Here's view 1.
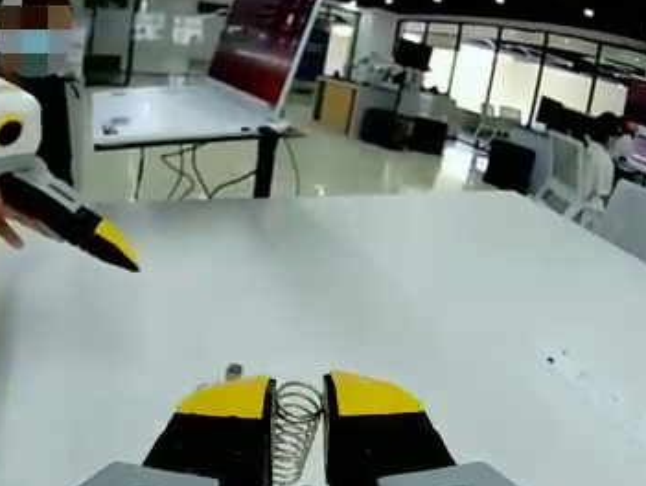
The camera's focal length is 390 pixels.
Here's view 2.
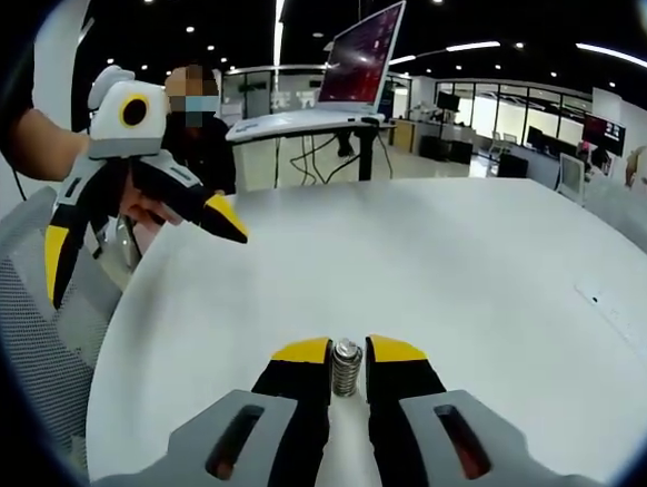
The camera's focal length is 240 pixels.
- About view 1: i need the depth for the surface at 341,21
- 16 ft
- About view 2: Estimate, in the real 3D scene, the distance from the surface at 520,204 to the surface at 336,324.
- 2 ft
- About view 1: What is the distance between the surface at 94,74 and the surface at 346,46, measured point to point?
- 12 ft
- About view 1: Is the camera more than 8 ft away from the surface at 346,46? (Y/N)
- Y
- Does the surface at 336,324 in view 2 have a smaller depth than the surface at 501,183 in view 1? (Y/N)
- Y
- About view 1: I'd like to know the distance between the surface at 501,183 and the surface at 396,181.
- 5 ft
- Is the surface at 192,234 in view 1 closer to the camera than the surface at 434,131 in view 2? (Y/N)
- Y
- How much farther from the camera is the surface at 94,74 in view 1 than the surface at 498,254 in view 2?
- 14 ft
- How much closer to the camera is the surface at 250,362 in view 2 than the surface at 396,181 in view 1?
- 12 ft
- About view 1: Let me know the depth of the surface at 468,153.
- 18 ft
